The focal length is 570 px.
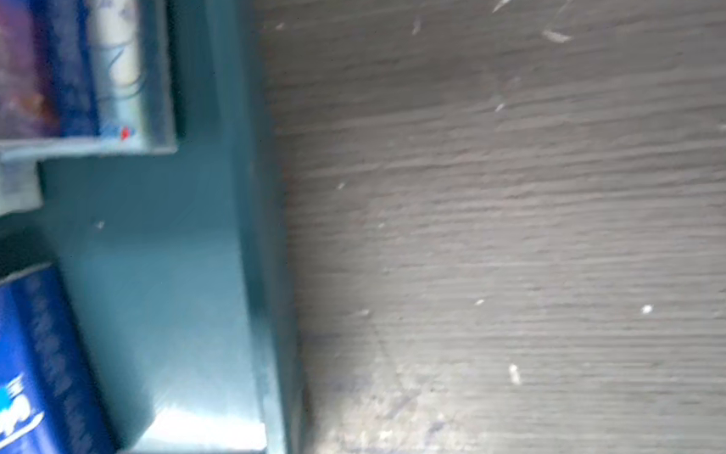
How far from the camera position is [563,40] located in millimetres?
171

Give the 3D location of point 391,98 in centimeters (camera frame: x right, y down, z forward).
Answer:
(0.8, -3.8, 18.1)

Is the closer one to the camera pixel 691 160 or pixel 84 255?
pixel 691 160

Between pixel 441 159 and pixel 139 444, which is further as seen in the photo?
pixel 139 444

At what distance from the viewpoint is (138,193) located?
0.196m

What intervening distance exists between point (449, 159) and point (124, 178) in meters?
0.113

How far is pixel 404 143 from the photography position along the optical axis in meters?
0.183

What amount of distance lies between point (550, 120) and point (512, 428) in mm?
92

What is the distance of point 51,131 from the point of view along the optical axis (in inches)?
5.37

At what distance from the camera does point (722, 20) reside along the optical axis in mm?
165

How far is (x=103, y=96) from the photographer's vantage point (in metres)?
0.157

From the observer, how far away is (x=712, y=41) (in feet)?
0.545

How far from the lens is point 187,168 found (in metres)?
0.192

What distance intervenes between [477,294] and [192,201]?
100 mm

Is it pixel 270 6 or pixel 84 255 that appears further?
pixel 84 255

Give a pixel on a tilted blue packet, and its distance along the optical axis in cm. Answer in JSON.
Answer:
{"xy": [6, 397], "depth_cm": 17.9}

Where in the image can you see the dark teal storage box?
[222, 53]

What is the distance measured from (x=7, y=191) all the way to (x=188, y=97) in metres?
0.066

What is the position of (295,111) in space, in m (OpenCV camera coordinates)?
(-0.023, -0.036, 0.186)
